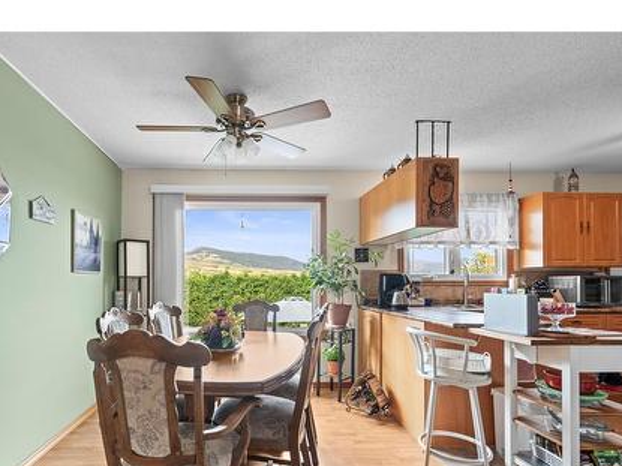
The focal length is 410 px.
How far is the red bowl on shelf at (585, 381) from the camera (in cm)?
200.4
